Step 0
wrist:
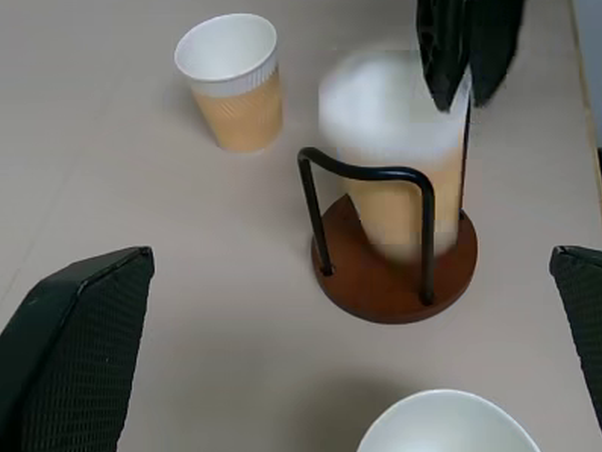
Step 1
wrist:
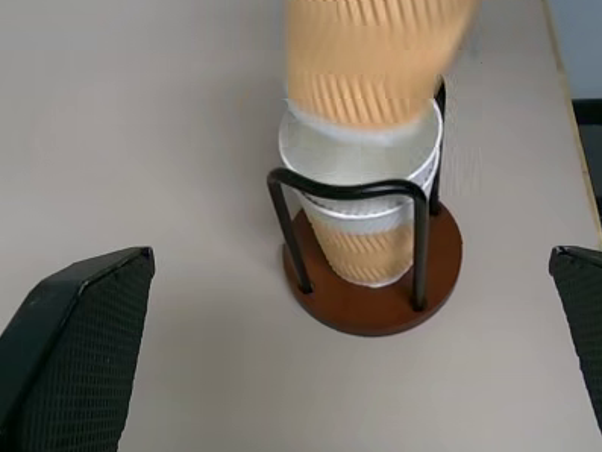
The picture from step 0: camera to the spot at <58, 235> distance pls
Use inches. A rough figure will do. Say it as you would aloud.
seventeen inches
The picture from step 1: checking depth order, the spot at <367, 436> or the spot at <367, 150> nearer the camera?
the spot at <367, 150>
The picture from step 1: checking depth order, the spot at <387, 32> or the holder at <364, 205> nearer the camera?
the spot at <387, 32>
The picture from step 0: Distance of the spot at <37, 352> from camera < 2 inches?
no
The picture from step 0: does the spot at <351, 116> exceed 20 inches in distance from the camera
no
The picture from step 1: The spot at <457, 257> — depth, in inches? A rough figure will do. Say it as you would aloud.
thirteen inches
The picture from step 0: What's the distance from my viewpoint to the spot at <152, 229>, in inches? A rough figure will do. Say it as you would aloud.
seventeen inches
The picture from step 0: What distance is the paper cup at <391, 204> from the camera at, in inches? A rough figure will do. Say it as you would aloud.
thirteen inches
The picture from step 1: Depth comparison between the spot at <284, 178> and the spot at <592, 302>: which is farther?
the spot at <284, 178>
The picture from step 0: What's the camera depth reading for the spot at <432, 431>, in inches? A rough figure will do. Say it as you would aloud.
eleven inches
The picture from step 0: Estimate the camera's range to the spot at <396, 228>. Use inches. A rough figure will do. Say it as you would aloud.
thirteen inches
